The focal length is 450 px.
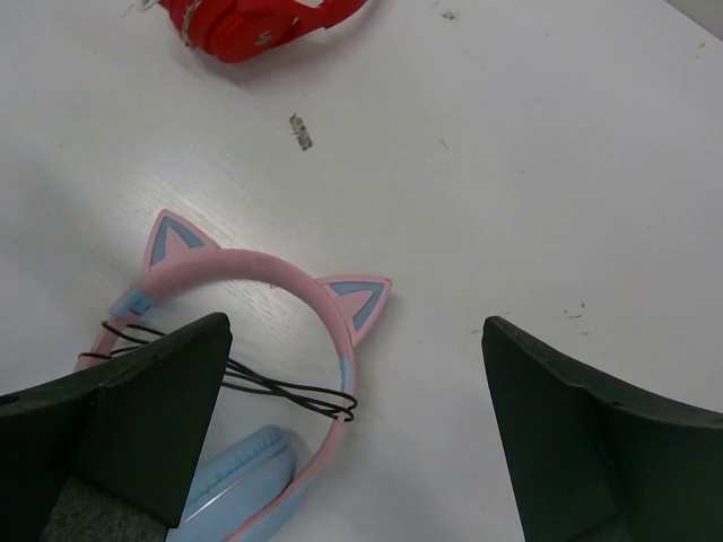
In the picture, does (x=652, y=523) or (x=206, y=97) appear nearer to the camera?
(x=652, y=523)

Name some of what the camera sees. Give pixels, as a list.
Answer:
- thin black cable [288, 390]

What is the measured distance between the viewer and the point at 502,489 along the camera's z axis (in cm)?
31.4

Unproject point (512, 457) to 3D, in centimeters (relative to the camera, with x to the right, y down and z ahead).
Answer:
(3.8, 5.1, 11.8)

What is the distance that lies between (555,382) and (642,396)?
15 mm

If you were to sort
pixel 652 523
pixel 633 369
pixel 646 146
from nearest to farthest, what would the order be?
pixel 652 523 < pixel 633 369 < pixel 646 146

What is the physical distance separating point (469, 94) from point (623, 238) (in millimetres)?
172

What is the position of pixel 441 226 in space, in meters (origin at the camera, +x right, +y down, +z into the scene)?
(0.054, -0.032, 0.345)

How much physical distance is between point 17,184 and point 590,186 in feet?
1.453

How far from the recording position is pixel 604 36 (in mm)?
387

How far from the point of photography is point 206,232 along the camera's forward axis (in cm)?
33.0

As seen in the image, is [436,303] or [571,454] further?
[436,303]

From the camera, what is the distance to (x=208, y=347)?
0.430 ft

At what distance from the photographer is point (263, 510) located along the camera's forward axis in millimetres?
239

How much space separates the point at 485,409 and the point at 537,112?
244 mm

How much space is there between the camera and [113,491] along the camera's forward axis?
3.31 inches

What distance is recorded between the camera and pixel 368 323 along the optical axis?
0.958ft

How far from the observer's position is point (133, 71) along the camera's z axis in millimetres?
347
